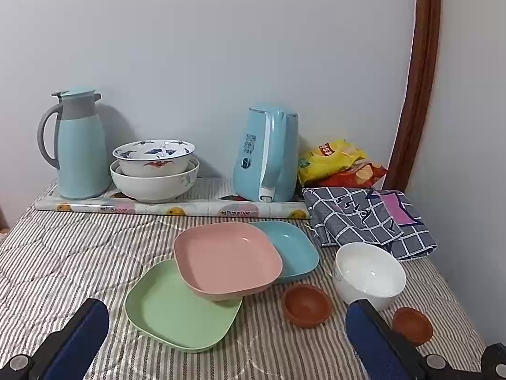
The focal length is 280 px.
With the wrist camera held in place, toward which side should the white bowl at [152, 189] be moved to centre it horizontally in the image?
right
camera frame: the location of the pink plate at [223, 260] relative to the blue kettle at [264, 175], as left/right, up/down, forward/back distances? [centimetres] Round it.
left 8, down 14, back 12
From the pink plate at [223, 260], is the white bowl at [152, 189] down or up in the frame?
up
